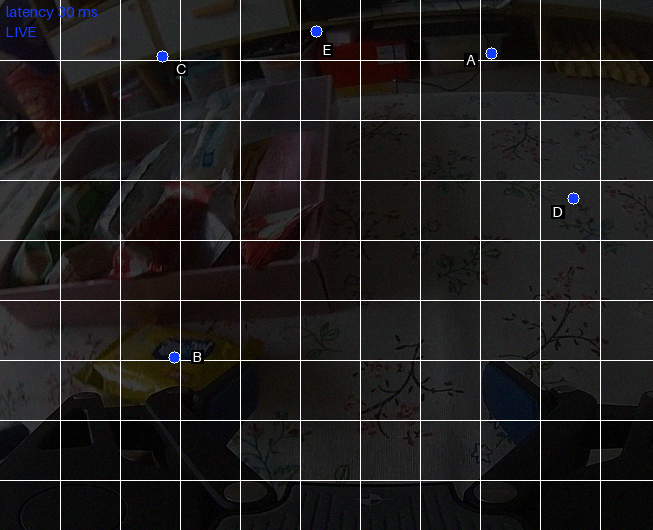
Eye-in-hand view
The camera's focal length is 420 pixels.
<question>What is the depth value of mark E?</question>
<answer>Depth: 99.0 centimetres.</answer>
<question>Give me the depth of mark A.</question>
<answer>That's 93.7 centimetres.</answer>
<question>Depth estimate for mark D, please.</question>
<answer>Its depth is about 24.8 centimetres.</answer>
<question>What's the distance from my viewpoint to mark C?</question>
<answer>Somewhere near 103.0 centimetres.</answer>
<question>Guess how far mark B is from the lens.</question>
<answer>The depth is 20.0 centimetres.</answer>
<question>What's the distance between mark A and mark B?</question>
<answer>Somewhere around 106.4 centimetres.</answer>
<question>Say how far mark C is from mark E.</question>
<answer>Roughly 43.7 centimetres in a straight line.</answer>
